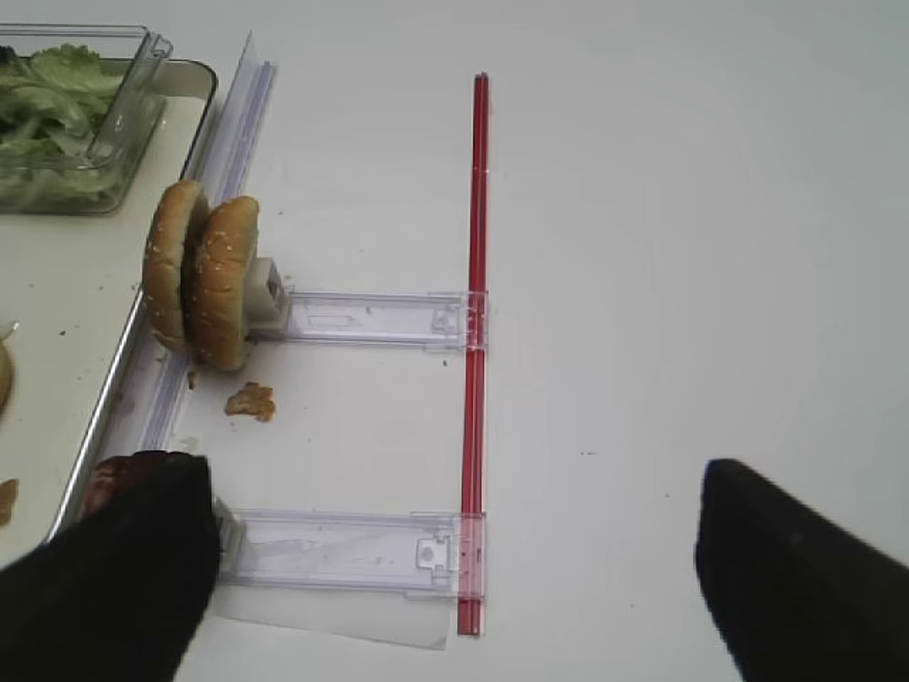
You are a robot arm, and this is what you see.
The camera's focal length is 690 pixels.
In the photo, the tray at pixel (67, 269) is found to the left of the gripper.
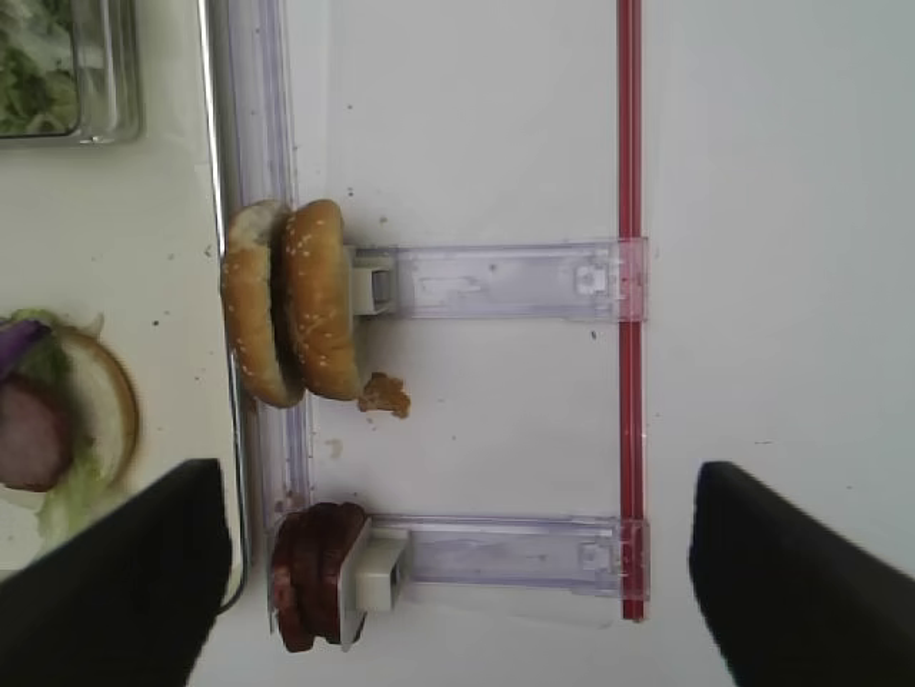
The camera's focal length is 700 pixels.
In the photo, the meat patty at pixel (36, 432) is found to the left of the gripper.
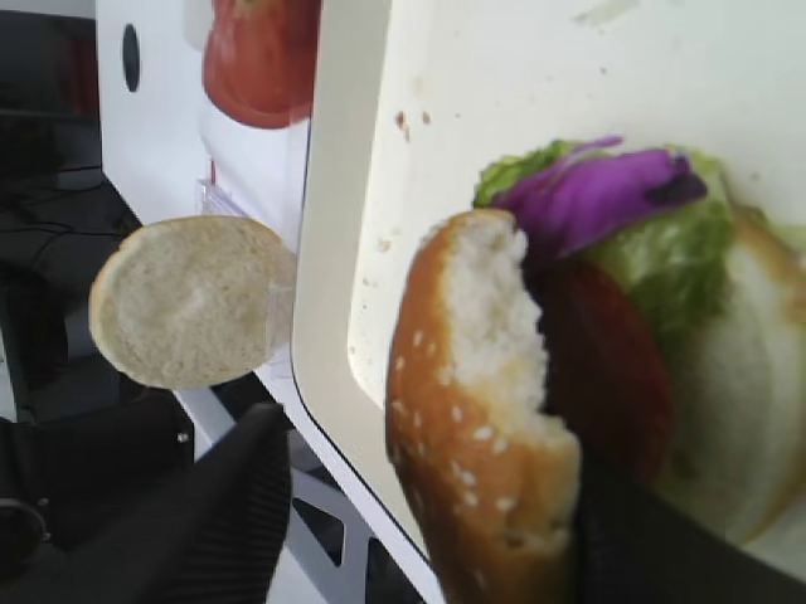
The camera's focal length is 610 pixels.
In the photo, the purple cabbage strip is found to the right of the gripper.
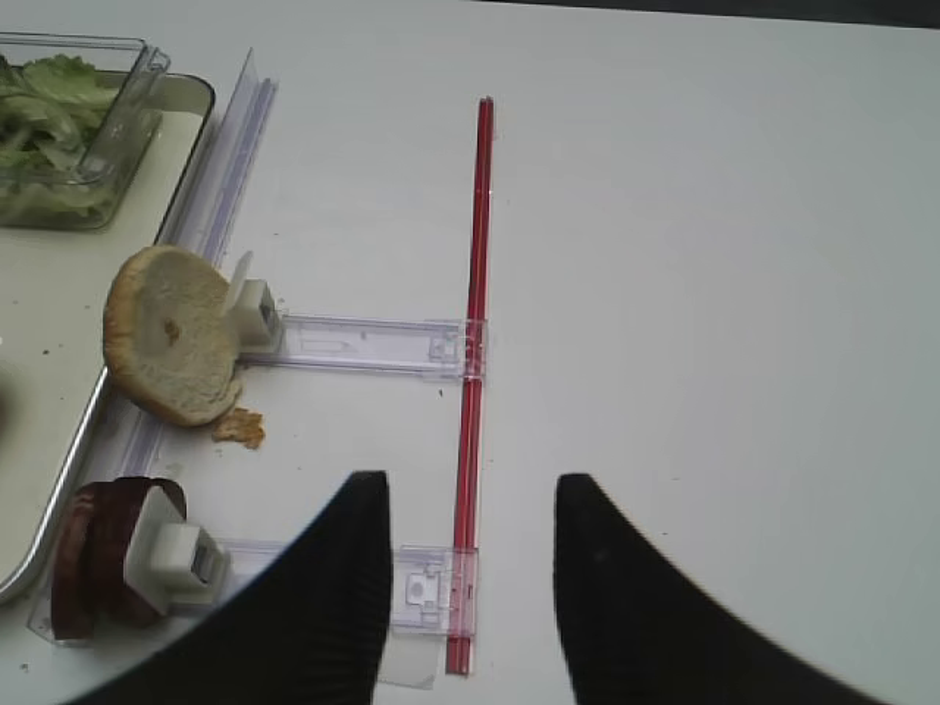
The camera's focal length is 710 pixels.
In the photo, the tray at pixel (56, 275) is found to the left of the gripper.
